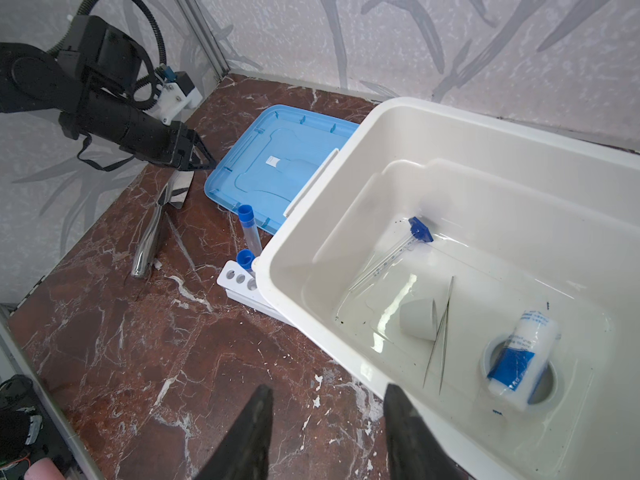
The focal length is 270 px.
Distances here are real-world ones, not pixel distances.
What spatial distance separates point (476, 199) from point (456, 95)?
0.935ft

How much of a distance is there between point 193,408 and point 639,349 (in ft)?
1.64

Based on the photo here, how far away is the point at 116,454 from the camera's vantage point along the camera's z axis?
36.5 centimetres

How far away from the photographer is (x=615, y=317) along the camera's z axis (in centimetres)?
28.5

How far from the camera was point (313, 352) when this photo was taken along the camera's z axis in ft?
1.18

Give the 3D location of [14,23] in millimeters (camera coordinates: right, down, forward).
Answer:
(-520, -346, 472)

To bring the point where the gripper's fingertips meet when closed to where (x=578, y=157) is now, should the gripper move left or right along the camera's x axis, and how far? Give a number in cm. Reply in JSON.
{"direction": "right", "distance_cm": 20.2}

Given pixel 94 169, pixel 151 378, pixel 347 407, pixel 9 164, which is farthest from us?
pixel 94 169

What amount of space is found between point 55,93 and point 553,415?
62.4 centimetres

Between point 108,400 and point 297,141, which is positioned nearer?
point 108,400

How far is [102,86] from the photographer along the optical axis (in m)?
0.36

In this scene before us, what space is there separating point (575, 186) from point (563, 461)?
0.24 metres

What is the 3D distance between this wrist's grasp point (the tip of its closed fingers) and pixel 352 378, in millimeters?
267

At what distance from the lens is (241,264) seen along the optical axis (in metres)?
0.24

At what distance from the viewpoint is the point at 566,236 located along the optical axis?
262mm

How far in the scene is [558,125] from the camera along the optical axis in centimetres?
43.1

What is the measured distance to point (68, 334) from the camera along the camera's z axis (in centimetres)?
47.6

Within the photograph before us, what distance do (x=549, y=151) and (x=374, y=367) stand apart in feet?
0.71

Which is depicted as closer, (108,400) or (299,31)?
(108,400)

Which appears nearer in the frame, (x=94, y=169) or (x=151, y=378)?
(x=151, y=378)

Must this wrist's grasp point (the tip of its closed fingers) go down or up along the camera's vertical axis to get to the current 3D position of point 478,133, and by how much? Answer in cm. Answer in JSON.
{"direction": "up", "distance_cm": 14.3}

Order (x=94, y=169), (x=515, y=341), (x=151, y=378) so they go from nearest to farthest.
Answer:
(x=515, y=341), (x=151, y=378), (x=94, y=169)

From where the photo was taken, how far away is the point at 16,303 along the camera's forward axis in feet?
1.95

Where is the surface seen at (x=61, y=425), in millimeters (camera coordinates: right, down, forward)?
(-381, 256, 402)

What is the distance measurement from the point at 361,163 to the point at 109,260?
527 mm

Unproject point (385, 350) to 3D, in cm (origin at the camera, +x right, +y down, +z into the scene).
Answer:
(8.2, 12.9, 33.6)

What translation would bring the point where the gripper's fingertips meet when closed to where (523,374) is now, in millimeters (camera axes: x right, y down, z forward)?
(180, 61, 141)
